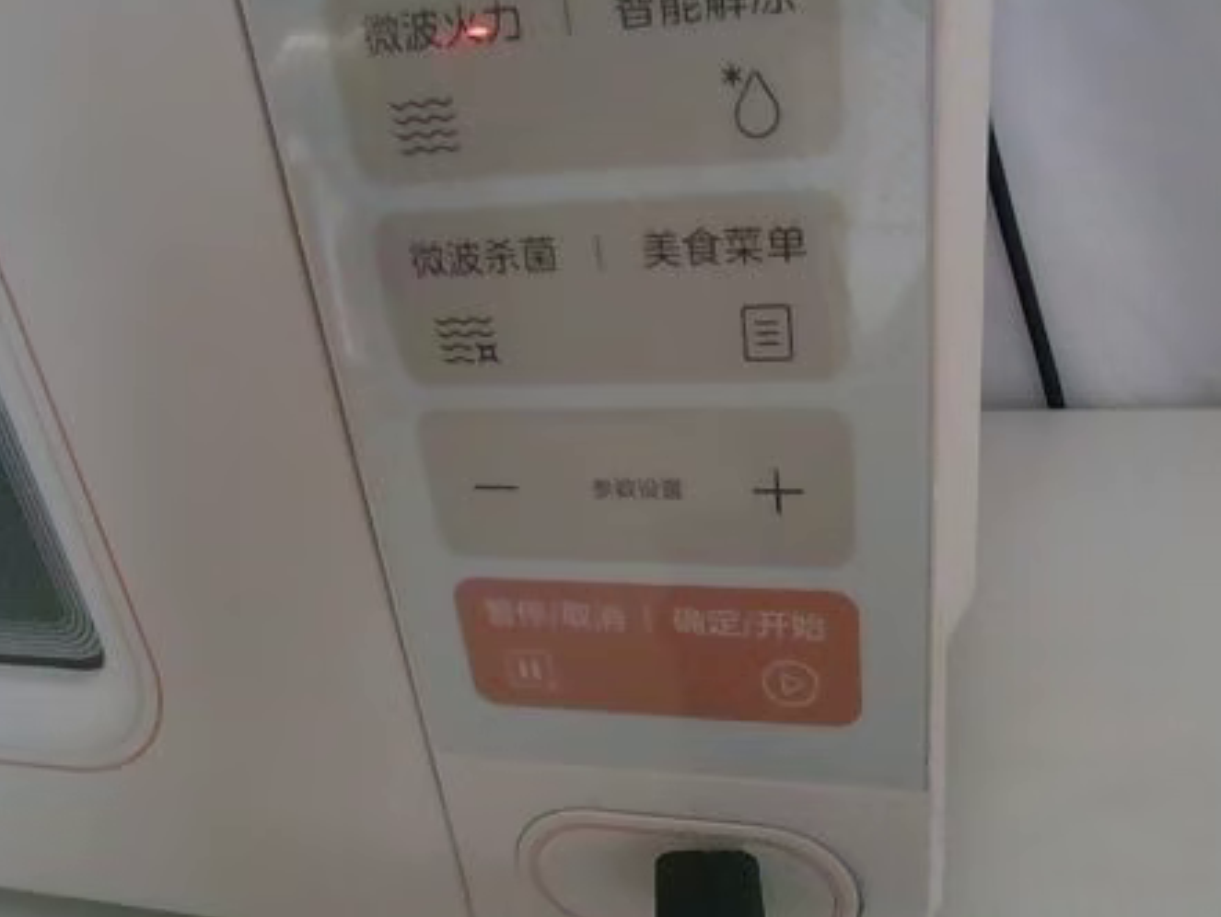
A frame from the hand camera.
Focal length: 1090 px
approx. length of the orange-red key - 6 centimeters
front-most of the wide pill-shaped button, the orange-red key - the orange-red key
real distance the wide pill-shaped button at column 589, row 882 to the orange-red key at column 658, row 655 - 5 centimeters
